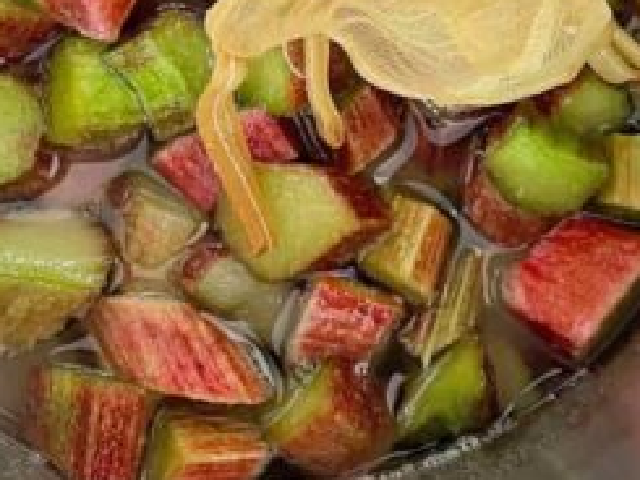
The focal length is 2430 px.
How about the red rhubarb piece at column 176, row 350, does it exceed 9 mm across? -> Yes
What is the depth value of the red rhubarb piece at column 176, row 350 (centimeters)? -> About 52 cm
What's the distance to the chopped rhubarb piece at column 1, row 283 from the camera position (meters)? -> About 0.52 m
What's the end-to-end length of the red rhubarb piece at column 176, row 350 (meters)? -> About 0.04 m
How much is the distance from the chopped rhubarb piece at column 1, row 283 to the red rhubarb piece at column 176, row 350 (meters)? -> About 0.04 m
